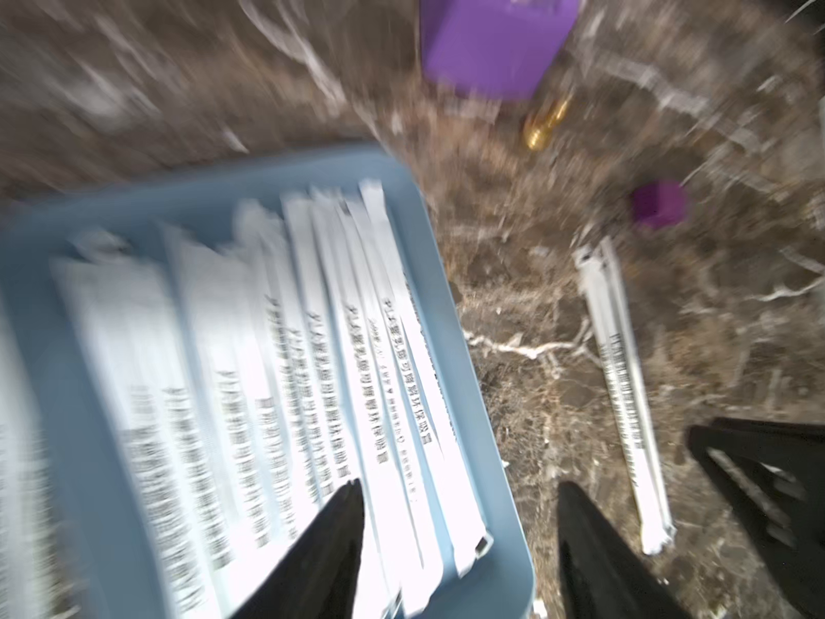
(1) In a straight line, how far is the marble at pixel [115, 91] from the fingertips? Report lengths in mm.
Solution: 259 millimeters.
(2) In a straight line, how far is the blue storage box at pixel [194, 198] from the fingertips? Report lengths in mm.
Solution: 181 millimeters.
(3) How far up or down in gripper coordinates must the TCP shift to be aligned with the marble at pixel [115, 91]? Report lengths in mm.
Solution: 98 millimeters up.
